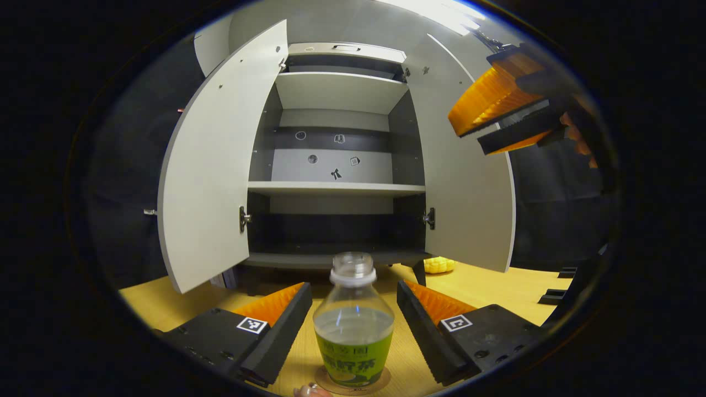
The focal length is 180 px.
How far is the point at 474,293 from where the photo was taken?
1.156 ft

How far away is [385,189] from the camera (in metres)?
0.44

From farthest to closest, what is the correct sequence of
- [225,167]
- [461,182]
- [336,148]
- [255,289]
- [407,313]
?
1. [336,148]
2. [255,289]
3. [461,182]
4. [225,167]
5. [407,313]

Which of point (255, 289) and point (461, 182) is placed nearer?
point (461, 182)

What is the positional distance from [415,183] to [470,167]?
0.808ft

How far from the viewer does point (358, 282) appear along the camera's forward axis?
0.323 ft

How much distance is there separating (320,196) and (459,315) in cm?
56.3

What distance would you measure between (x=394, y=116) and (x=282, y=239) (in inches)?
29.13

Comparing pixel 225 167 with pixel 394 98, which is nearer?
pixel 225 167

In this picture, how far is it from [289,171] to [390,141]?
0.46 metres

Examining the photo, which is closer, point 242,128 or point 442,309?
point 442,309

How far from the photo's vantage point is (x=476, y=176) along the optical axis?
28.1 centimetres

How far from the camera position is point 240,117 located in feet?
0.92

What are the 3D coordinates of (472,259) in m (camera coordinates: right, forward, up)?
(0.244, 0.281, -0.136)

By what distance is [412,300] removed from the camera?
10.1cm

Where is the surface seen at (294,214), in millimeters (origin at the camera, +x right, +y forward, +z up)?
(-215, 630, -54)

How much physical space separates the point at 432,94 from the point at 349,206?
1.727 feet

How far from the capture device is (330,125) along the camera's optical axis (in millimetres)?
700

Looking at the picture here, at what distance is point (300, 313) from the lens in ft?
0.34

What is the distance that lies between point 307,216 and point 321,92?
560 mm

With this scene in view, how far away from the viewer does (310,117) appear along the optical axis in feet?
2.25

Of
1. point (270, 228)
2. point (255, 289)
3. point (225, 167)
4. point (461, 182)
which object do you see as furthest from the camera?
point (270, 228)

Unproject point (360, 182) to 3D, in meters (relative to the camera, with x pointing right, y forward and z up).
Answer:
(0.034, 0.714, 0.089)
